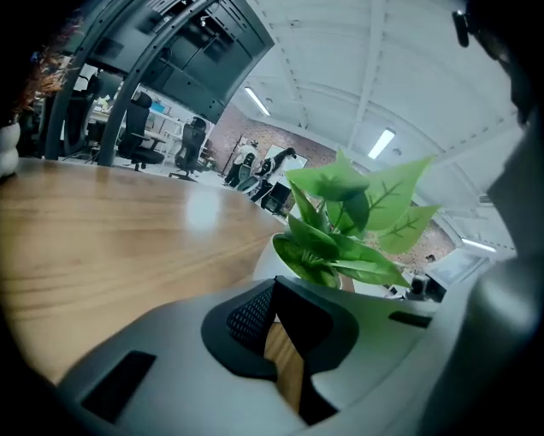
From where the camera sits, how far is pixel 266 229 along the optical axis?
38.1 cm

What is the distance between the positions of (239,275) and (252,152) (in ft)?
10.898

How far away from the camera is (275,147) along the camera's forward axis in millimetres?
3453

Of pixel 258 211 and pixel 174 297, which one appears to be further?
pixel 258 211

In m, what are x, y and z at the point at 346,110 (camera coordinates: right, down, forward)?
(1.471, -2.107, 1.888)

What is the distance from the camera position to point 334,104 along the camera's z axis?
1911 mm

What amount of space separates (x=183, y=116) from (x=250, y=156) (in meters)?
1.898

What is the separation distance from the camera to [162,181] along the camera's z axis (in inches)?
10.79

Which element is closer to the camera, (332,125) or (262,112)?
(332,125)

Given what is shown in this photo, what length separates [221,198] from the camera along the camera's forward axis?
0.405 m

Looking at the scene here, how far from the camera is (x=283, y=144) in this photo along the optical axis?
3.412 meters

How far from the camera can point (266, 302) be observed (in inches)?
3.42

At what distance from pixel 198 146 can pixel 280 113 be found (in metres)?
2.654

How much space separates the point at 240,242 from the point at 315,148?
12.249ft

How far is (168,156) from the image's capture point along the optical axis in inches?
82.43

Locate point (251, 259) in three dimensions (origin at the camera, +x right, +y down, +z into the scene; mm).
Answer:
(-36, 74, 221)

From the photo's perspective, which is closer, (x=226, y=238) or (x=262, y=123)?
(x=226, y=238)
